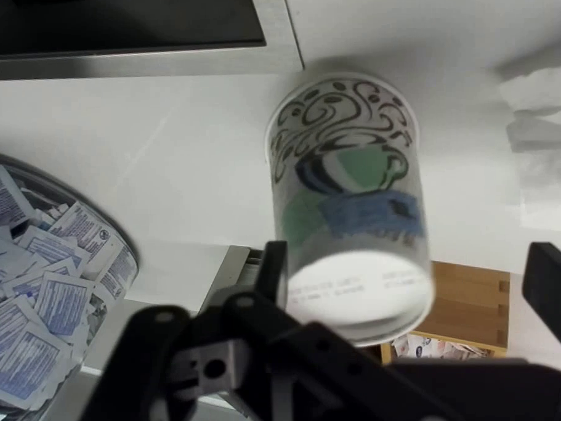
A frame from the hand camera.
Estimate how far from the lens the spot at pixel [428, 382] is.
0.087 m.

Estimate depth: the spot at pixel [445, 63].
0.213 m.

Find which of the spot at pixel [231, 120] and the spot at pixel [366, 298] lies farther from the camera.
The spot at pixel [231, 120].

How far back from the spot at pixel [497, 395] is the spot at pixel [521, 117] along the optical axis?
0.121 m.

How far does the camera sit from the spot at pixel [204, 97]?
0.291 m.

